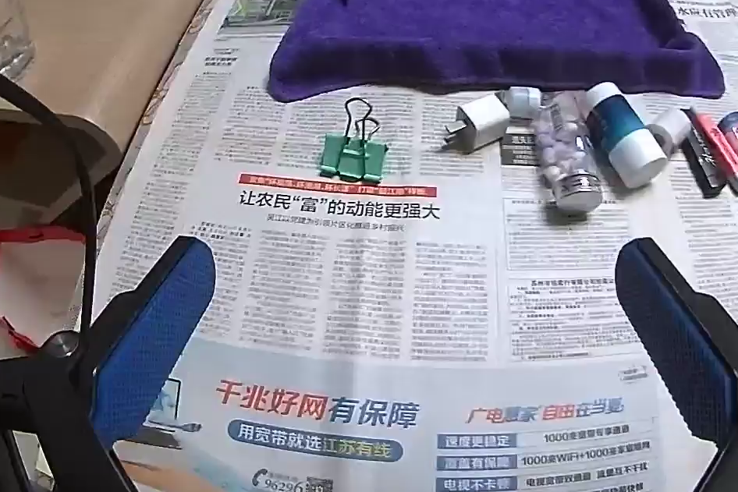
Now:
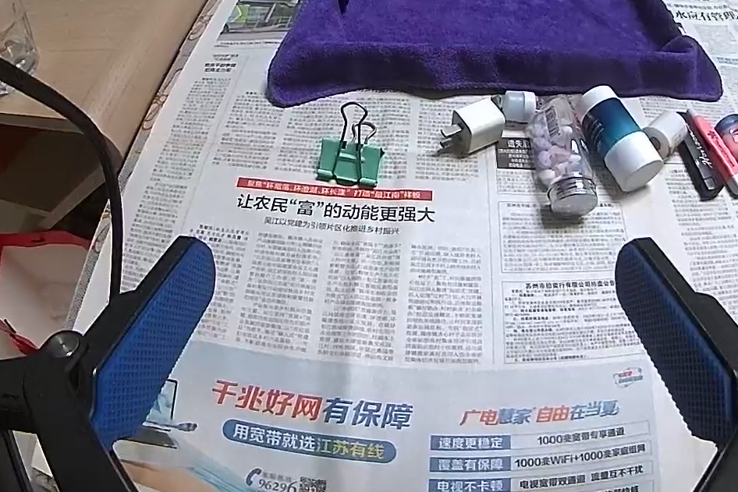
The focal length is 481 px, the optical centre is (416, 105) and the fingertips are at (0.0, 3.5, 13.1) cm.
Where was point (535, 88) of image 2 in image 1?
[540, 84]
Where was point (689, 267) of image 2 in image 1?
[692, 264]
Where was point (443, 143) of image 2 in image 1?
[447, 139]
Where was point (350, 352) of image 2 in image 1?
[356, 350]
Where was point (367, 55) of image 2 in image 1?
[371, 50]
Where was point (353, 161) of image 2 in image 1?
[356, 157]
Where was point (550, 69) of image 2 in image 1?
[554, 65]
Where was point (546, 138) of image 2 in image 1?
[551, 134]
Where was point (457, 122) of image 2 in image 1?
[461, 118]
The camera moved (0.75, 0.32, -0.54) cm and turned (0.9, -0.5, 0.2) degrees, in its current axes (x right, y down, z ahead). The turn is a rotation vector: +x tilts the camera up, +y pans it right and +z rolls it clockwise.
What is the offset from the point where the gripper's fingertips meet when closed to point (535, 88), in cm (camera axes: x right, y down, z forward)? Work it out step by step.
Same point in image 1: (540, 84)
Lens distortion: small
With the camera's turn undone = (540, 84) rotated by (-0.9, 0.5, -0.2) degrees = (544, 91)
Shift in x = 544 − 535 = 9 px, too small to triangulate
Depth ≈ 37.5 cm
Right of the camera = (x − centre x) × depth ÷ focal length = (535 − 416) × 37.5 ÷ 481 = 9.3 cm
Down from the camera = (y − centre y) × depth ÷ focal length = (88 − 105) × 37.5 ÷ 481 = -1.3 cm
From the fingertips = (right, down, depth) − fingertips = (9.3, -1.3, 37.5) − (0.0, 3.5, 13.1) = (9.3, -4.8, 24.4) cm
Between the fingers? no
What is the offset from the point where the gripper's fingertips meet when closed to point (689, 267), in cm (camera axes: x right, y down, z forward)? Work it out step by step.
Same point in image 1: (692, 264)
Lens distortion: too large to triangulate
Depth ≈ 27.2 cm
Right of the camera ≈ 18.3 cm
Down from the camera ≈ 10.9 cm
From the fingertips = (right, down, depth) − fingertips = (18.3, 10.9, 27.2) − (0.0, 3.5, 13.1) = (18.3, 7.4, 14.1) cm
Between the fingers? no
